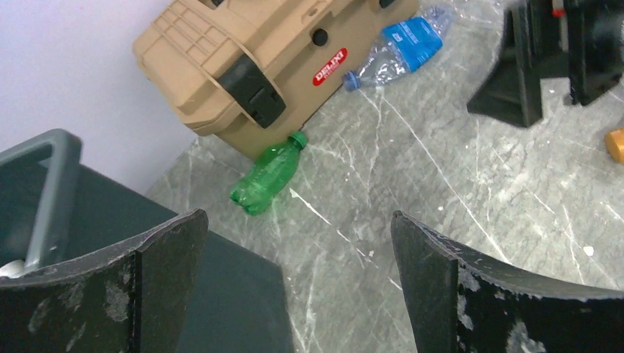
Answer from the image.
Scanning the image column by column from right to left, which do you reach first, the orange cap at (614,137) or the bottle at (263,183)? the orange cap
If the picture were rotated 90 degrees clockwise, would the orange cap at (614,137) appear above or below the bottle at (263,183)? below
